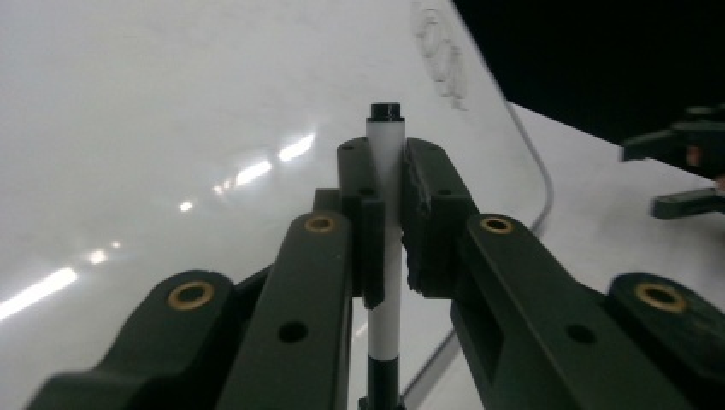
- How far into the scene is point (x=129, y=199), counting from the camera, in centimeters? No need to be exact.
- 16 centimeters
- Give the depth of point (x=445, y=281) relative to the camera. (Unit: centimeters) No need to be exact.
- 9 centimeters
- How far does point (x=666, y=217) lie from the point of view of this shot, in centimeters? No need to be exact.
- 30 centimeters
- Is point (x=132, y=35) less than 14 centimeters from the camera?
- no
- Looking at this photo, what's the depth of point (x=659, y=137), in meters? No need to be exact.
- 0.34 meters
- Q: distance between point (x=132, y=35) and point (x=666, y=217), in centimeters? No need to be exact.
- 39 centimeters
